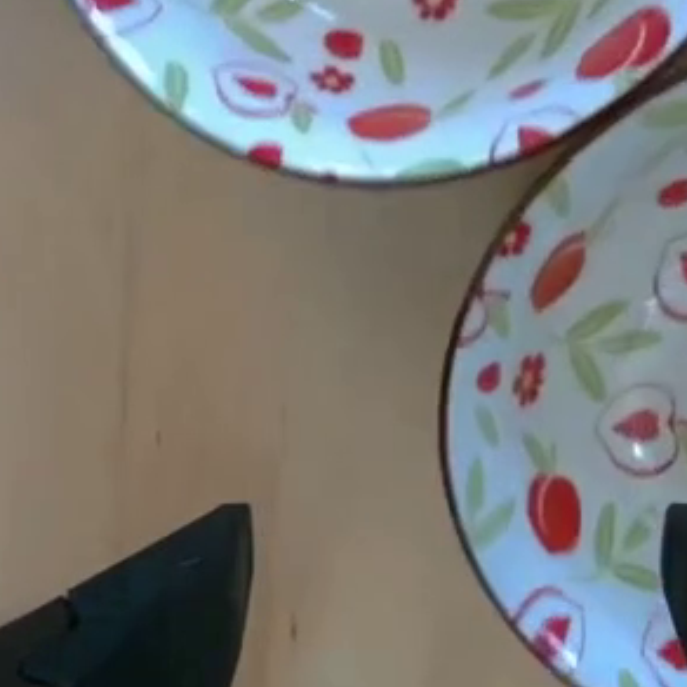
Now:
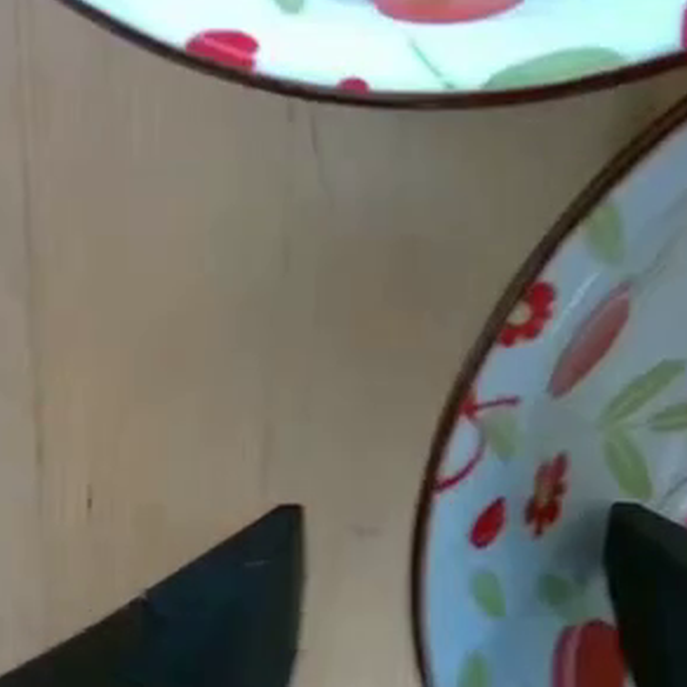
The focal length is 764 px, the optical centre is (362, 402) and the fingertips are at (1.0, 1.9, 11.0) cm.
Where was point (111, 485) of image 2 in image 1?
[173, 430]
